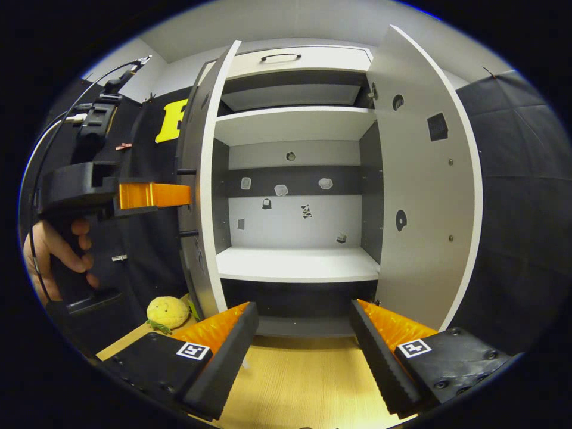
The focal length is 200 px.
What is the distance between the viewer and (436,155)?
0.570ft

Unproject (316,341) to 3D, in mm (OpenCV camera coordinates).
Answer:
(88, 459, 477)

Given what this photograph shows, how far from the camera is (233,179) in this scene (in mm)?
685

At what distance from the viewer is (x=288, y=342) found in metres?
0.48

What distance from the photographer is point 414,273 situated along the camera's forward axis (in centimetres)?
23.3

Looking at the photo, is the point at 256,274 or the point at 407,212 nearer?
the point at 407,212

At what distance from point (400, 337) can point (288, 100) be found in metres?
0.78

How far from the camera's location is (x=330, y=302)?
559 mm

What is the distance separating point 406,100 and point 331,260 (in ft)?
1.56

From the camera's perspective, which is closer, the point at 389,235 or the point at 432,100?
the point at 432,100

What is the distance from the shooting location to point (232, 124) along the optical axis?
0.48 meters

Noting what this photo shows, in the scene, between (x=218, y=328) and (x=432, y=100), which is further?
(x=432, y=100)

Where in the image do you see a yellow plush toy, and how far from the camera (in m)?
(167,311), 0.462 m

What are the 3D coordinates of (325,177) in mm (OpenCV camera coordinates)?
(134, -148, 641)

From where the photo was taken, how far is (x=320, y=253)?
0.59m

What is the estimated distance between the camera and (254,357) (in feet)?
1.32

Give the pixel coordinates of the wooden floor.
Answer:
(301, 381)

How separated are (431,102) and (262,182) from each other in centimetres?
58.9

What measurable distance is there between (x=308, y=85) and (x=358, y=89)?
16.9 centimetres

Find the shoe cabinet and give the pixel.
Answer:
(295, 265)
